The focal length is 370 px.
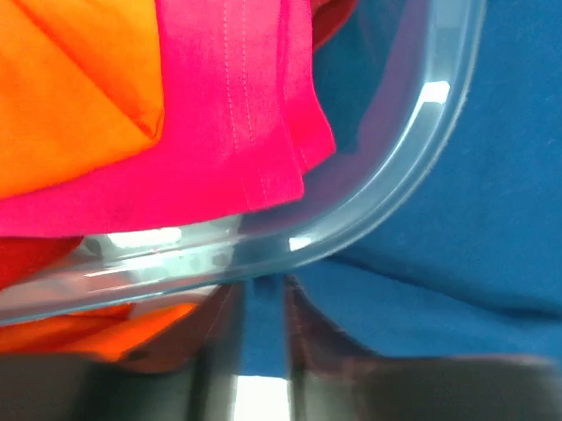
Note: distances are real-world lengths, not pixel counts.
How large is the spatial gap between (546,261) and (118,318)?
0.270 metres

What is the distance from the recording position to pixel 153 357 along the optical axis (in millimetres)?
69

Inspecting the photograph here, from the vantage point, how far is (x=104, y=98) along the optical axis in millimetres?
95

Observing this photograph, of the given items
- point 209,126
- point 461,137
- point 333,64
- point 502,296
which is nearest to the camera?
point 209,126

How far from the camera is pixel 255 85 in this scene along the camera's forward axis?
4.10 inches

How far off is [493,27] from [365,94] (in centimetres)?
7.7

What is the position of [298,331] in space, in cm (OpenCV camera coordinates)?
(0.4, 2.9, 8.7)

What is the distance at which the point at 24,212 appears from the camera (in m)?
0.104

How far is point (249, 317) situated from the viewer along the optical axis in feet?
0.712

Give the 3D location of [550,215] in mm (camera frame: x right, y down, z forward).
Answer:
(174, 3, 234)

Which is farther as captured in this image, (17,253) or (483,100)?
(483,100)

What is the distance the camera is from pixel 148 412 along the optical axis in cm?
4.5

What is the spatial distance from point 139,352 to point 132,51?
0.072 m

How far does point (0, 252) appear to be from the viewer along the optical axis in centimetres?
11.3

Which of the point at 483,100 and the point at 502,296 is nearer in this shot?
the point at 483,100

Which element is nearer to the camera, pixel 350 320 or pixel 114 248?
pixel 114 248

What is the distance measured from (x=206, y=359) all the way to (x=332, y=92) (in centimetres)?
15.6

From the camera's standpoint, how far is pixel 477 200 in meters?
0.222

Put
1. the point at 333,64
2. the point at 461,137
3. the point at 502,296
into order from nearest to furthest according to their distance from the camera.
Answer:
the point at 333,64 → the point at 461,137 → the point at 502,296

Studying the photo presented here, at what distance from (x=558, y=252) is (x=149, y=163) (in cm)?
26.8

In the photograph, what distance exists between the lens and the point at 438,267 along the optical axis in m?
0.231

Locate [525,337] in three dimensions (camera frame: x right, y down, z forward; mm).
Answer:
(170, 88, 250)

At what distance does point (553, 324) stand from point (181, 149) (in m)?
0.282
